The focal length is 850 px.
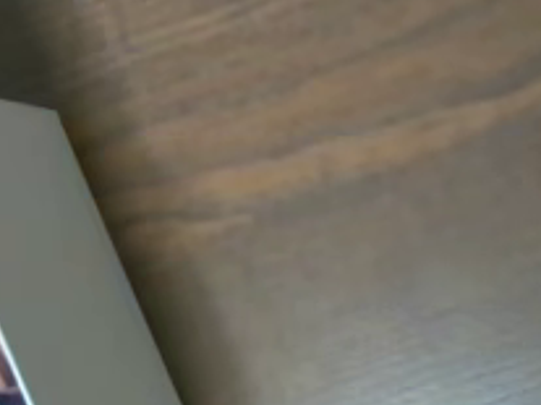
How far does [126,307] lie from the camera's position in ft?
1.232

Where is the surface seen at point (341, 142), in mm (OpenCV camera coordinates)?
(30, -25, 357)

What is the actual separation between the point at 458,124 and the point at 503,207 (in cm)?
3.9

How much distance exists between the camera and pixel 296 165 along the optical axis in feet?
1.193

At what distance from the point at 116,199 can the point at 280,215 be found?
2.90 inches

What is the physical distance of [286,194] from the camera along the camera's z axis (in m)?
0.365

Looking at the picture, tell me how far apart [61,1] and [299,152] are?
0.124 m

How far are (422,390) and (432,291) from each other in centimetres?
4.2

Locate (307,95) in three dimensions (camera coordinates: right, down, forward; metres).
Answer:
(0.017, -0.044, 0.363)

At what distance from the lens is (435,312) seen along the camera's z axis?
34.3cm

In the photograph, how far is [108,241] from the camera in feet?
1.268

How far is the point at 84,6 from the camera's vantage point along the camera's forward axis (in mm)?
397

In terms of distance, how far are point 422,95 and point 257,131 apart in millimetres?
71

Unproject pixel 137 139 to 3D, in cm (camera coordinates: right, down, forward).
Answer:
(-5.4, -2.6, 38.8)

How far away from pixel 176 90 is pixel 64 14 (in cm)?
6.0

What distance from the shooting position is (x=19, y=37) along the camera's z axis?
16.02 inches

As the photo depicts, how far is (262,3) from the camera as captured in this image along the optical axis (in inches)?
14.56

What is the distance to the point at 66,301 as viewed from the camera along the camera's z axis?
0.339 meters
